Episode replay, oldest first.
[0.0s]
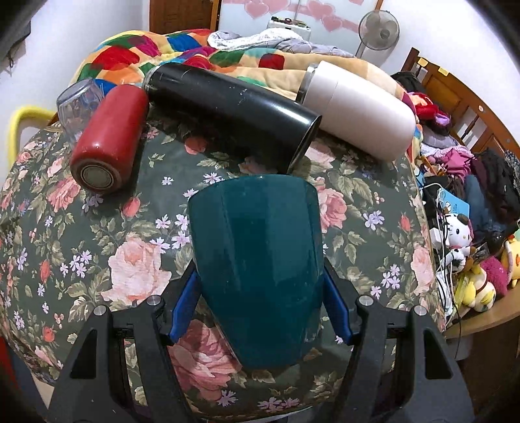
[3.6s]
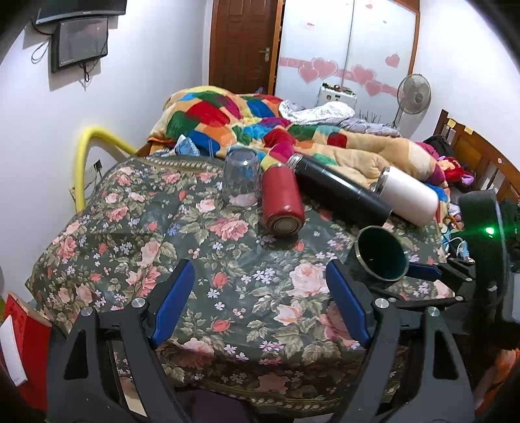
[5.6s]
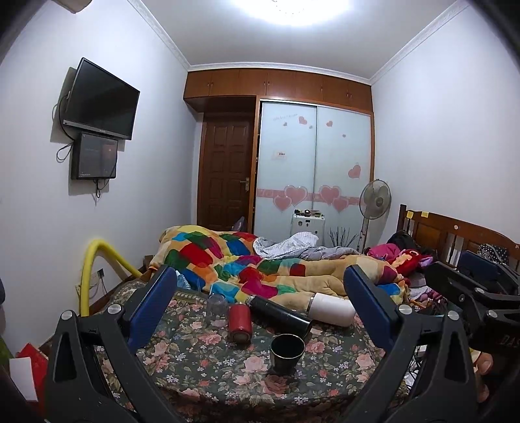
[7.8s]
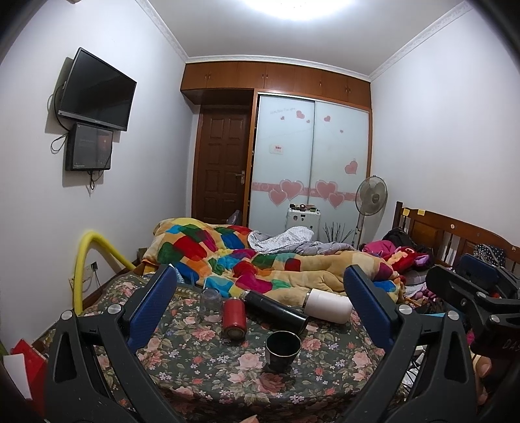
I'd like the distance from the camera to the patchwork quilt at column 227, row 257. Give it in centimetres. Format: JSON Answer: {"value_cm": 108.2}
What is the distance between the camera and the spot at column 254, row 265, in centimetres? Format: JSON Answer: {"value_cm": 102.8}
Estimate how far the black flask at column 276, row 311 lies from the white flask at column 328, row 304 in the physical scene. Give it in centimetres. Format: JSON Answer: {"value_cm": 14.5}
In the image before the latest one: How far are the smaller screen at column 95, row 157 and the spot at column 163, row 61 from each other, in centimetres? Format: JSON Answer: {"value_cm": 139.8}
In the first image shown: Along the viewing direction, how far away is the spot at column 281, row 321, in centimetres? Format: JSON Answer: {"value_cm": 7.9}
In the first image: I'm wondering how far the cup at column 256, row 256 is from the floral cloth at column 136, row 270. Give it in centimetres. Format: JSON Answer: {"value_cm": 10.3}
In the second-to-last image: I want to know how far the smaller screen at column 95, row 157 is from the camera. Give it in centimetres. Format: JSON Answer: {"value_cm": 93.8}
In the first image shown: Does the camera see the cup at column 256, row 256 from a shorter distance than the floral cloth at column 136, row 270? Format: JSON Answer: {"value": true}
